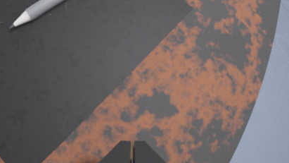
the marker @ (42, 6) camera depth: 225 mm
gripper-frame up/down to the marker @ (42, 6): 91 mm up
the marker @ (42, 6) side relative to gripper (left/right): left
